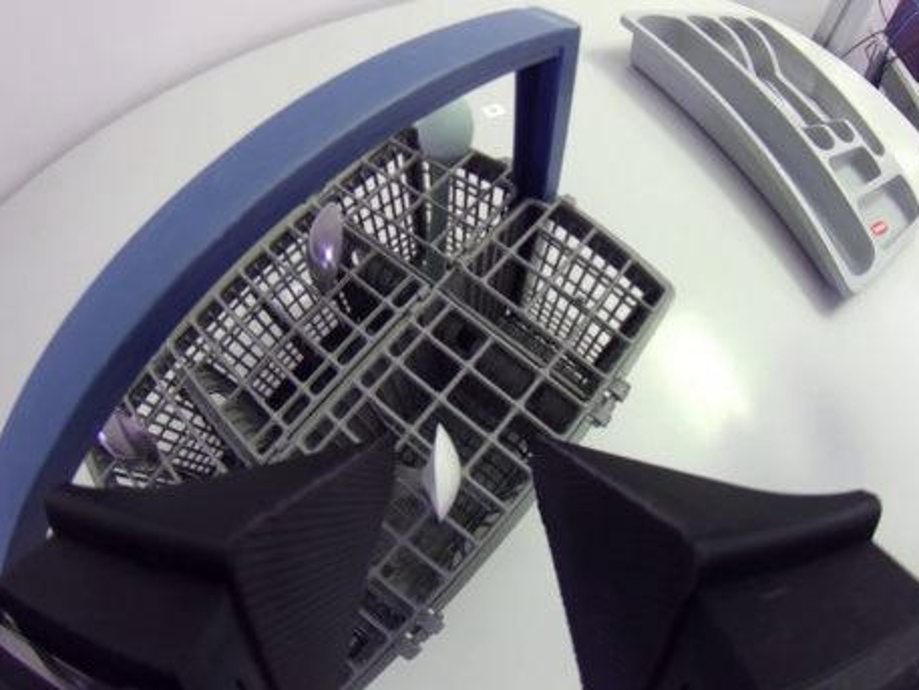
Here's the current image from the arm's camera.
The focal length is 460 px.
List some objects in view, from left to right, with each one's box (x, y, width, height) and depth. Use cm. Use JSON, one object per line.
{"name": "silver spoon", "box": [97, 410, 60, 53], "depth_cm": 13.2}
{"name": "silver spoon", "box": [308, 201, 36, 93], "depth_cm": 15.8}

